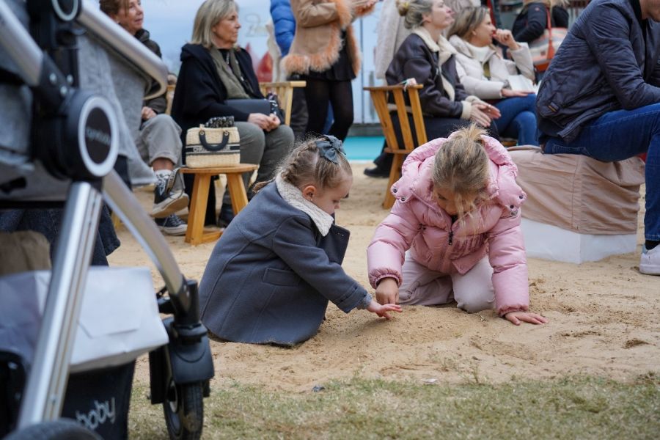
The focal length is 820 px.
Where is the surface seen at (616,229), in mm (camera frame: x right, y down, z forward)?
(1535, 53, 4379)

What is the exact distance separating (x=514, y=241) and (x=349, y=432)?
1.41 metres

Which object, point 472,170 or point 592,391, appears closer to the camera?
point 592,391

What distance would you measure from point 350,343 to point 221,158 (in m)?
2.28

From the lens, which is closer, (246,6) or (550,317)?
(550,317)

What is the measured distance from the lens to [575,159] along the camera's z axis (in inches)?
167

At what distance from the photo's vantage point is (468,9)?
6.51 m

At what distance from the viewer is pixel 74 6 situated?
4.57 ft

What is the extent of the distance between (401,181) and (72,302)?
2.10 metres

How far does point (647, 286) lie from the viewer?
3678 mm

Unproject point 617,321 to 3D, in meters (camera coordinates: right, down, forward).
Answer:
(1.08, 0.38, 3.06)

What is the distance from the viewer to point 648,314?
3.14 m

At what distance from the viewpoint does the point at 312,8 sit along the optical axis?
5.98 meters

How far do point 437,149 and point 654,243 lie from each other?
136 cm

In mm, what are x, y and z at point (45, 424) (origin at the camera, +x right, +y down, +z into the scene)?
(-422, 302, 1210)

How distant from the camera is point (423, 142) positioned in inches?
230

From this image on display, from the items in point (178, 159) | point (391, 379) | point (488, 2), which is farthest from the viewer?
point (488, 2)

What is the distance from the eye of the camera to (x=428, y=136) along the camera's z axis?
599 centimetres

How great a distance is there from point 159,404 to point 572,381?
1.19 meters

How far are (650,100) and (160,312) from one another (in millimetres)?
3068

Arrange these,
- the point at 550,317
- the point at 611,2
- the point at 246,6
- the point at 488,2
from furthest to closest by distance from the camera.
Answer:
the point at 246,6, the point at 488,2, the point at 611,2, the point at 550,317

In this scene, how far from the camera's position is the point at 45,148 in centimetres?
133
